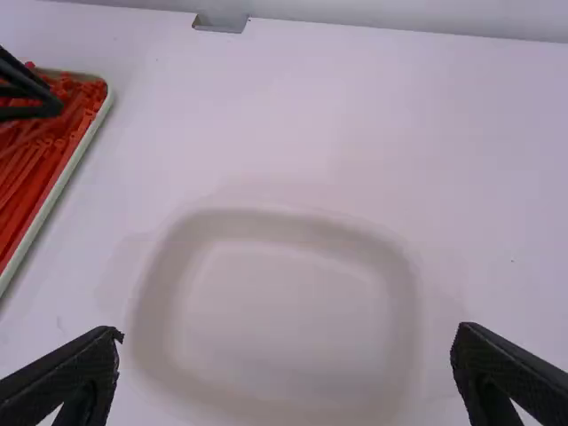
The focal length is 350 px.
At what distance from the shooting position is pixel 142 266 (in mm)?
238

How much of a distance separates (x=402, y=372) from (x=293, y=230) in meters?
0.12

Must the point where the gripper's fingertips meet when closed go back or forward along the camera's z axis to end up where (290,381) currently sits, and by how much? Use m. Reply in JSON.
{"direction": "forward", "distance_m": 0.140}

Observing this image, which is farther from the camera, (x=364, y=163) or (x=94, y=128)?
(x=94, y=128)

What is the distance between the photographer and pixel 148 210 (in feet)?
1.00

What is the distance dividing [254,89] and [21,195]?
238mm

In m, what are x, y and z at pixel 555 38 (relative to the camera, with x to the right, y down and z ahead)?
(0.298, -0.197, 0.382)

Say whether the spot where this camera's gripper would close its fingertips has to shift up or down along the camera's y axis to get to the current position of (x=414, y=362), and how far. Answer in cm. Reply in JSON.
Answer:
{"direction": "down", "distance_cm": 5.1}

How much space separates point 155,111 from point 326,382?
30.1cm

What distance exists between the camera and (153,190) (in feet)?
1.03

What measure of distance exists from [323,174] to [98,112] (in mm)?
231

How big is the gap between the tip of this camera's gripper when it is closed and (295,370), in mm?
160

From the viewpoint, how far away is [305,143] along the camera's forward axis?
1.080ft

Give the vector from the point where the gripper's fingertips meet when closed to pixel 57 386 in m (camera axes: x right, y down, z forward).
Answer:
(-0.048, 0.000, -0.024)

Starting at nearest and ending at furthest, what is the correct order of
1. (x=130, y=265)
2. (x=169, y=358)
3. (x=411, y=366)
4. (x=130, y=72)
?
(x=411, y=366) → (x=169, y=358) → (x=130, y=265) → (x=130, y=72)

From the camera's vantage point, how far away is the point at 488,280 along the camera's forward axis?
0.26m

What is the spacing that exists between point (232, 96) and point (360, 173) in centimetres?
15.8

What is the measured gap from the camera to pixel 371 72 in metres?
0.37

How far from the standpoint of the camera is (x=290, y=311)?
257 mm

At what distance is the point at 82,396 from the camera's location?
8.1cm

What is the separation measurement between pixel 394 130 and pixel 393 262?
0.15 m

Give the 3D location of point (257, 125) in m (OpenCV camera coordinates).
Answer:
(-0.027, -0.090, 0.342)

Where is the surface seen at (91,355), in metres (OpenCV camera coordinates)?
(-0.047, 0.033, 0.083)

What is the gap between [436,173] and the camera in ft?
1.00

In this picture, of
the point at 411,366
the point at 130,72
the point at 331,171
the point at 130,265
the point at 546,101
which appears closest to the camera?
the point at 411,366

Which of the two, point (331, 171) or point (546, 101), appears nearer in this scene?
point (331, 171)
